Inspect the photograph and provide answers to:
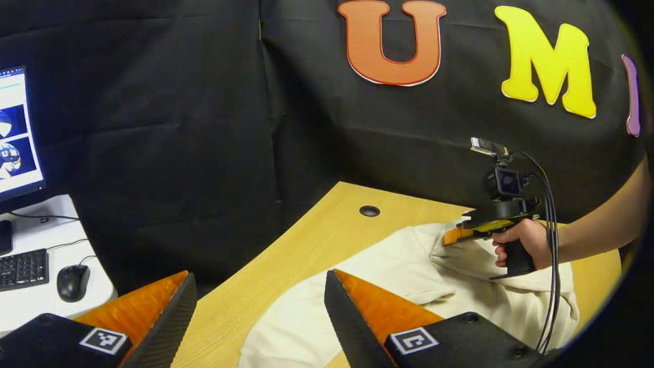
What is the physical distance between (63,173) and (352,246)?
0.726 m

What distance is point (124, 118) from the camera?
0.510 m

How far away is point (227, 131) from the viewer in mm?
730

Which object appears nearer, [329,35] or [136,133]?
[136,133]

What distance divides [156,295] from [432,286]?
1.238 ft

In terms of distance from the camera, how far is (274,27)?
69.4 centimetres

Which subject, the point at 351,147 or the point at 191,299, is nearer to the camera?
the point at 191,299

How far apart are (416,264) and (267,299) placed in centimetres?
24.9

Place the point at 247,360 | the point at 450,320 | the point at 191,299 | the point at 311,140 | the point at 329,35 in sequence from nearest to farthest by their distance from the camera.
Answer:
the point at 450,320 → the point at 191,299 → the point at 247,360 → the point at 329,35 → the point at 311,140

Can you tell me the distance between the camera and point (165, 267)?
29.13 inches

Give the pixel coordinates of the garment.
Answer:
(369, 277)

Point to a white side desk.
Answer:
(10, 294)

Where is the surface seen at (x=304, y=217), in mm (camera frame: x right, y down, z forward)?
(-48, 84, 584)

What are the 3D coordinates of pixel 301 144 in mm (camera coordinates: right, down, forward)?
(-83, -145, 859)

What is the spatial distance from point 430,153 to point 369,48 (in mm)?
377

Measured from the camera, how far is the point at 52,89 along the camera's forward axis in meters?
0.332

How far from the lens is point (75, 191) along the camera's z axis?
468mm

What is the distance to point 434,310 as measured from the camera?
0.334 metres

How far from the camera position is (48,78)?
0.310m
